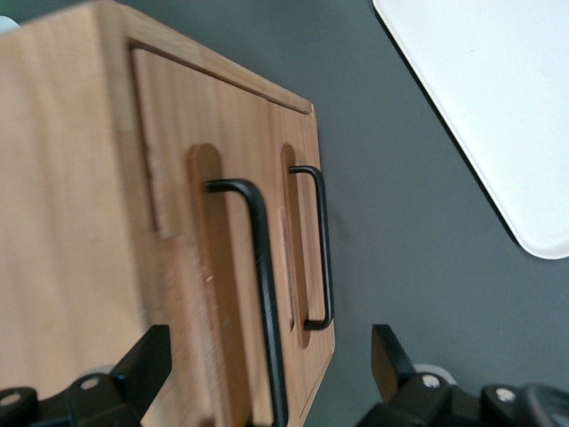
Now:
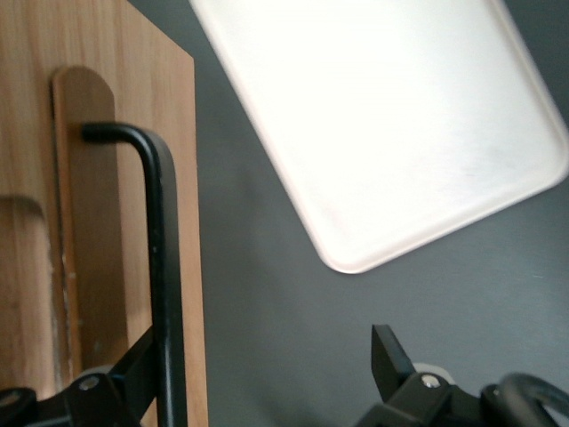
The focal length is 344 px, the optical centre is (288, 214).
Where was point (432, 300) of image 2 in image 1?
out of view
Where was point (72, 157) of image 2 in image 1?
moved
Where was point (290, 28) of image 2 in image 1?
[484, 12]
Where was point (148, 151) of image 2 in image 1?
moved
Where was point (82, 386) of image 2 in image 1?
on the gripper
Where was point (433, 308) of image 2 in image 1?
out of view
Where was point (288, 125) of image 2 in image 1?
[483, 114]
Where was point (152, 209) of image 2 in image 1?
moved
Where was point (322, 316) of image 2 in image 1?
[521, 300]
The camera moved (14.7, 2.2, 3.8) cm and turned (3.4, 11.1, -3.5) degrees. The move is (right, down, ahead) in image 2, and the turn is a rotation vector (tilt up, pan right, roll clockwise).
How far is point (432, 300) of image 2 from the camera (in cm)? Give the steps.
Same point in image 1: out of view, so can't triangulate
Depth ≈ 37.5 cm
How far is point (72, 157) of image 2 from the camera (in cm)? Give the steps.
Same point in image 1: it moved, so can't triangulate
Depth ≈ 12.9 cm
